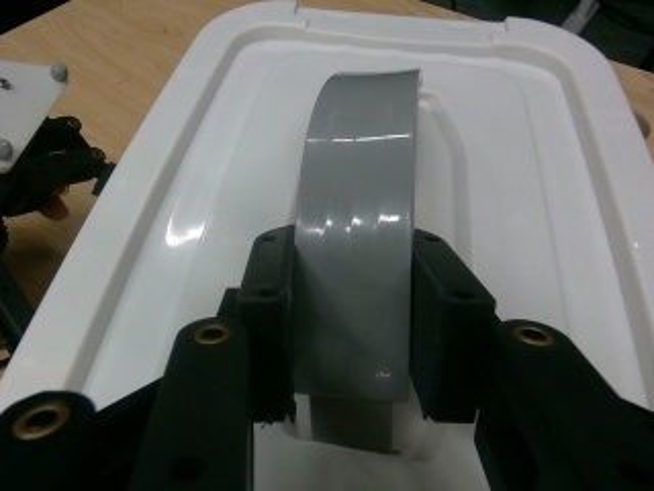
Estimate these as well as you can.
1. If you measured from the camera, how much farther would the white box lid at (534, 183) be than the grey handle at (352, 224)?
About 8.5 cm further away.
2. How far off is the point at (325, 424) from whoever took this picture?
10.9 cm, roughly.
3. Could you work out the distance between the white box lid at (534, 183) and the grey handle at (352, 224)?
Straight line: 11.7 cm.
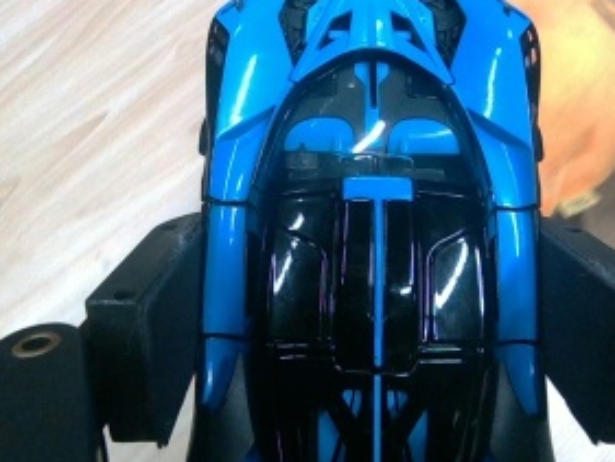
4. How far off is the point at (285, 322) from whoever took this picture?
8.1 cm, roughly.
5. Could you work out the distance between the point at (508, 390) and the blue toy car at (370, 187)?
Straight line: 4.2 cm.
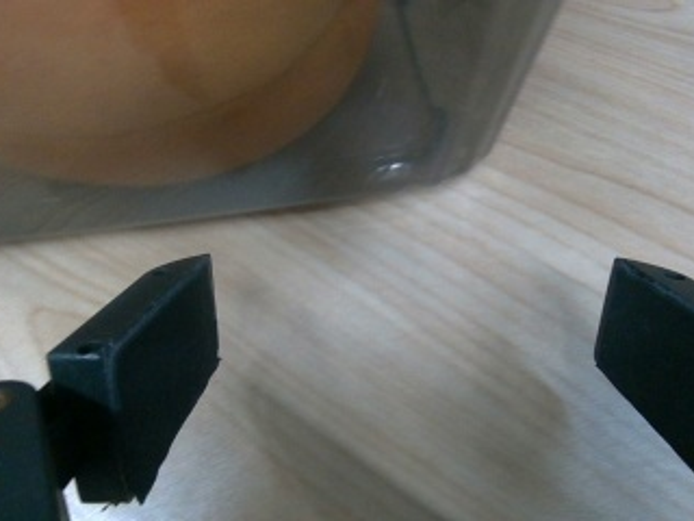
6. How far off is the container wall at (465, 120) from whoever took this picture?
15.1 cm, roughly.
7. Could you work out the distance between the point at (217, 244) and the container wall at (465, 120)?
Straight line: 8.7 cm.
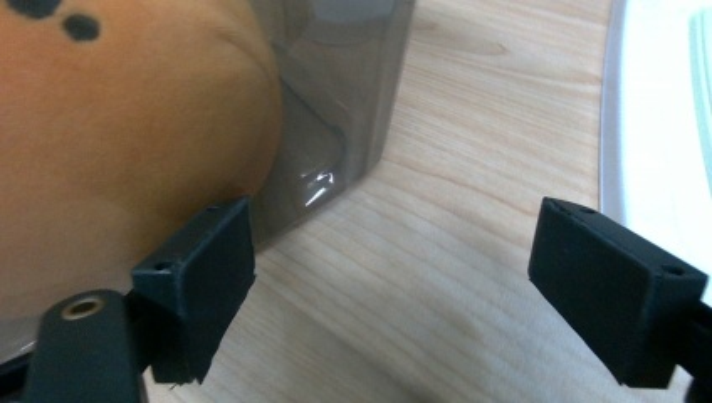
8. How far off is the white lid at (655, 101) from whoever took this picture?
17.5 cm, roughly.
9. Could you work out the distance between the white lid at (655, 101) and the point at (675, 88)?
Straight line: 1.7 cm.
